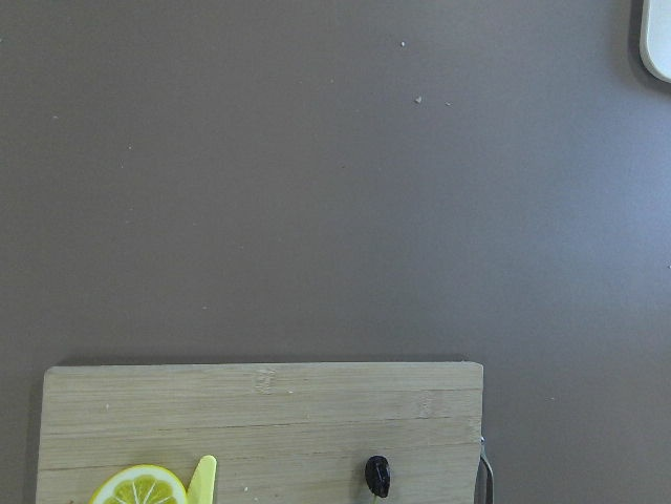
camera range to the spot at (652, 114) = 49.1 centimeters
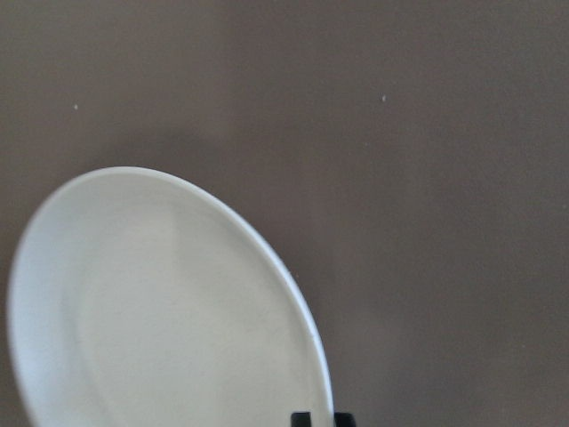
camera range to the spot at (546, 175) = 16.8 centimeters
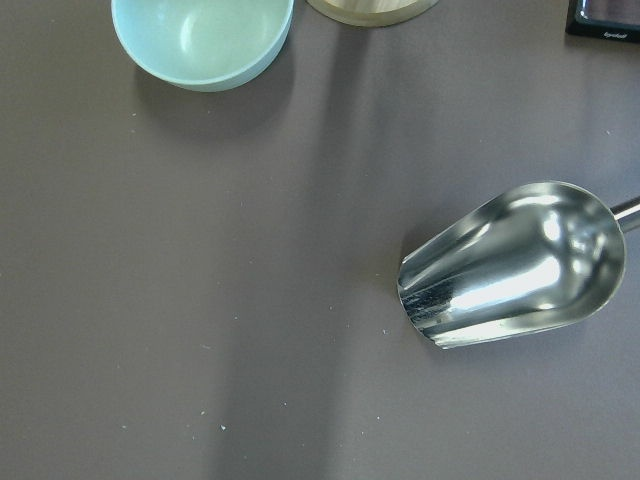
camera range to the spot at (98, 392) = 36.5 centimeters
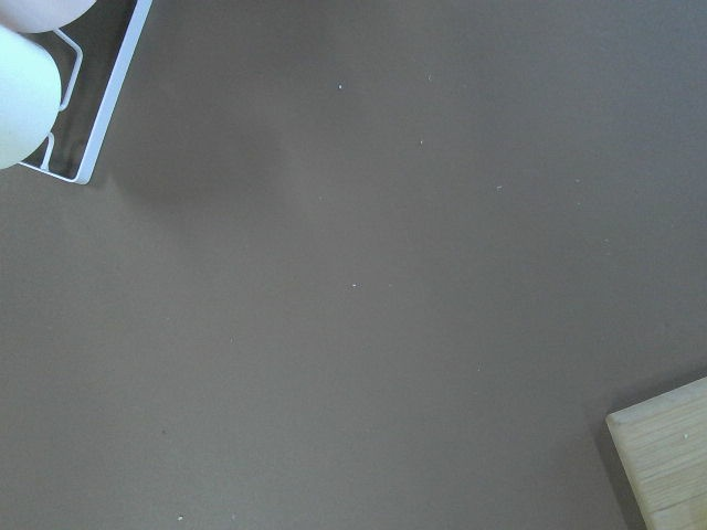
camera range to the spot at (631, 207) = 33.6 centimeters
